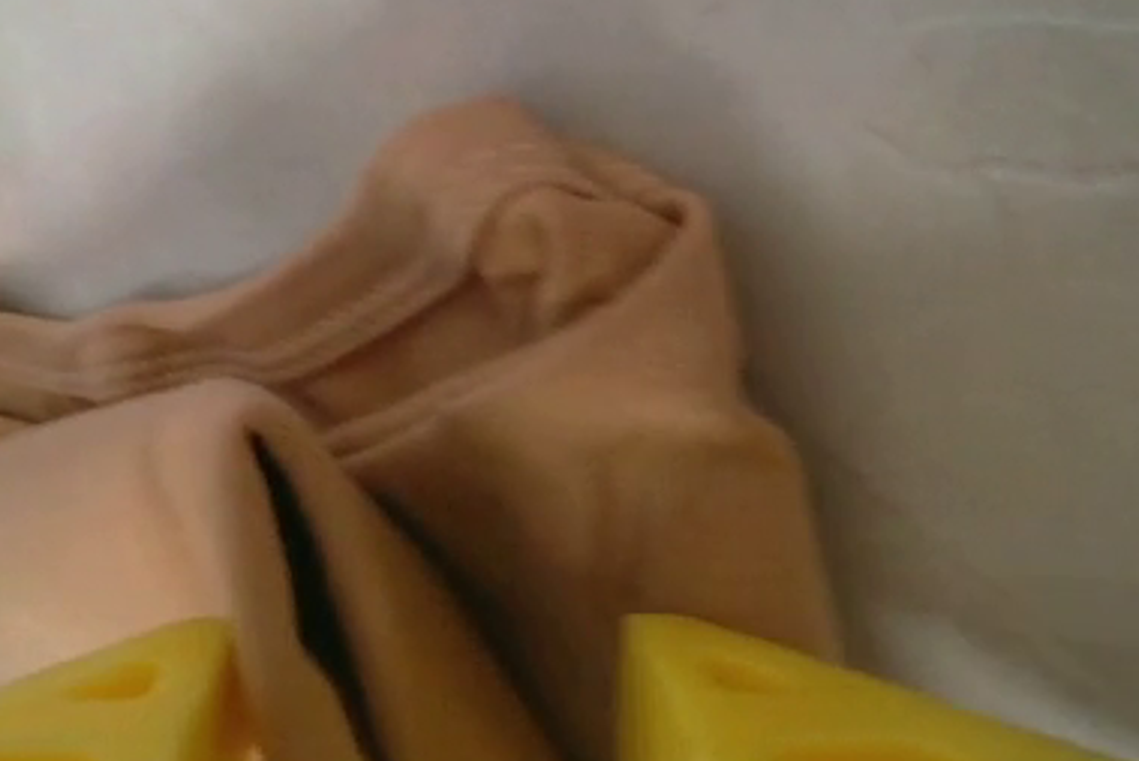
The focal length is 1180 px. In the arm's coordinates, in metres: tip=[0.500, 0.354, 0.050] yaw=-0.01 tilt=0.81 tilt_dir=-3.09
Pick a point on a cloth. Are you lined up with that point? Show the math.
Cloth: at (455, 440)
Going straight down, the gripper lands at: (428, 678)
Gap right in the picture ~ -0.008 m (as if seen from straight overhead; perspective puts the point's pixel right of the landing spot)
Gap up in the picture ~ 0.012 m
Picture right, in the arm's axes = (cos(yaw), sin(yaw)) = (cos(-0.01), sin(-0.01)) = (1.000, -0.010)
Picture up, in the arm's axes = (-sin(yaw), cos(yaw)) = (0.010, 1.000)
Move = gap right * picture right + gap up * picture up = -0.008 * (1.000, -0.010) + 0.012 * (0.010, 1.000) = (-0.008, 0.012) m
Goal = tip + move = (0.500, 0.354) + (-0.008, 0.012) = (0.492, 0.366) m
Length of the move = sqrt((-0.008)**2 + 0.012**2) = 0.014 m
Lined up (within 0.02 m)? 0.014 < 0.02, so yes
